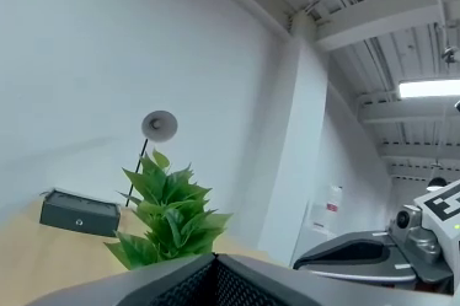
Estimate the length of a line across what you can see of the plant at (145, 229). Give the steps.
True size ≈ 16.9 cm
Edges: (117, 256), (196, 184)
Apparent size = sqrt((196 - 117)^2 + (256 - 184)^2) = 107 px
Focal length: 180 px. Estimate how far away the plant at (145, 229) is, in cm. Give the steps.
Depth = focal length * true size / apparent size = 180 * 16.9 / 107 = 28.4 cm
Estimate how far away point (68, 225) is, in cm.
45.0
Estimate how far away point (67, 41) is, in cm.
73.0
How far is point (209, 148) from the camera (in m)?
1.254
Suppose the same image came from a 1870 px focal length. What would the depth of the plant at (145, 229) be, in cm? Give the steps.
Depth = focal length * true size / apparent size = 1870 * 16.9 / 107 = 295.4 cm
